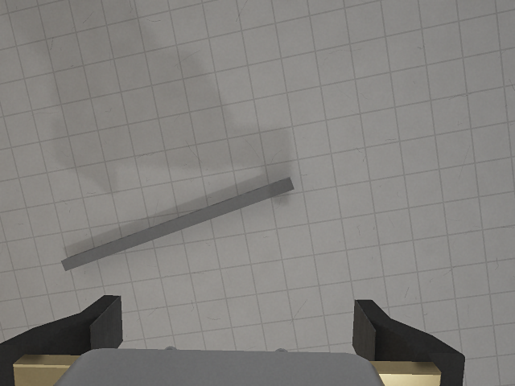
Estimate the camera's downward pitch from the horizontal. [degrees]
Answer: 82°
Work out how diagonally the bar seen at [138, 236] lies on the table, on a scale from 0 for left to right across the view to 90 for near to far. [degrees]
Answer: 20°
